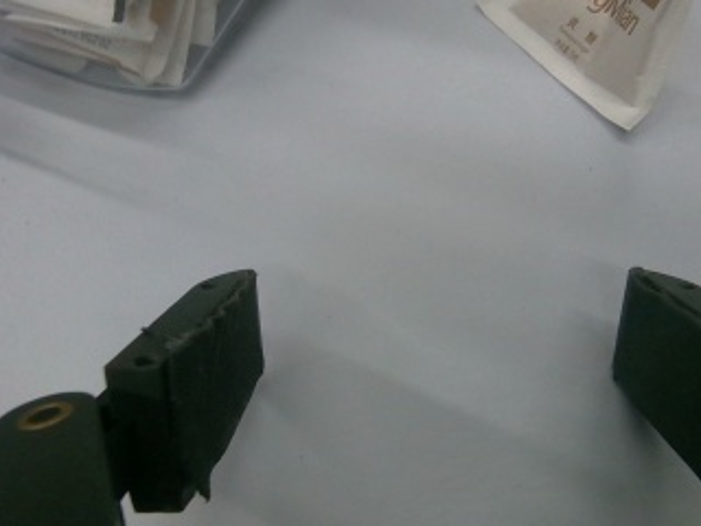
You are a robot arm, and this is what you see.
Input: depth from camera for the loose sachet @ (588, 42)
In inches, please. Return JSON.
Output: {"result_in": 5.2}
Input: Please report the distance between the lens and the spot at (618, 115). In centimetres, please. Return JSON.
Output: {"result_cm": 12.4}
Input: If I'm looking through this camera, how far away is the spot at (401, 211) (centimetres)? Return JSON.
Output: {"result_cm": 12.2}
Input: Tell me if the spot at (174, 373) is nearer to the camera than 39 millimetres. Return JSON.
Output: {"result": false}
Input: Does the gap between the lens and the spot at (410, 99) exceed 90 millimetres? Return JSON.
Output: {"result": true}
